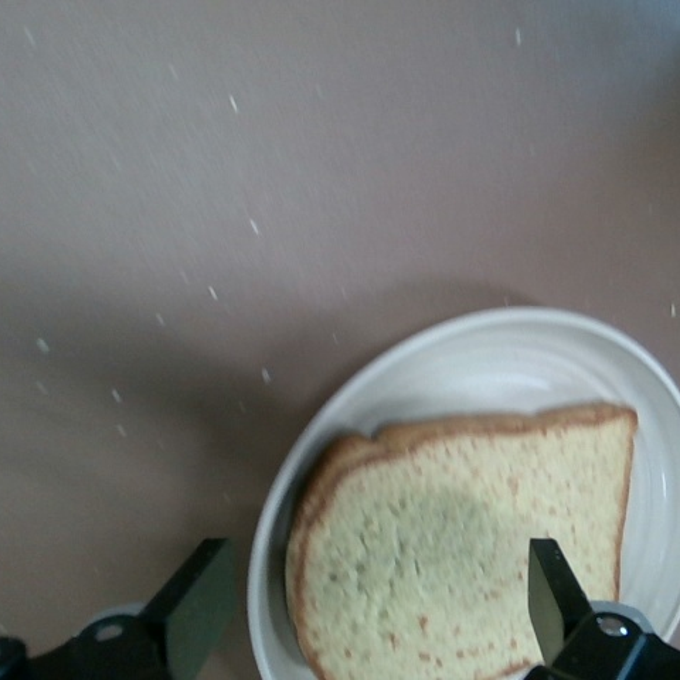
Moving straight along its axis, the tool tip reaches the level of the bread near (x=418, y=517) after 4.2 centimeters.
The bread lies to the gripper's right.
